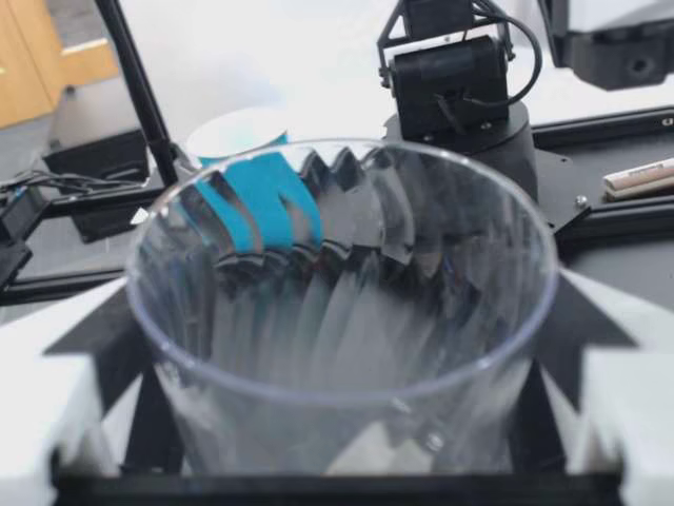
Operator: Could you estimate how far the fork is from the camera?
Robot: The camera can't see the fork from here.
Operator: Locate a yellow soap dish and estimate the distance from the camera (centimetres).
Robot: I don't see a yellow soap dish.
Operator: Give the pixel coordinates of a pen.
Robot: (638, 177)
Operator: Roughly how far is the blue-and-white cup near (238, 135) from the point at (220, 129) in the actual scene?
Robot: Close to 1.7 centimeters.
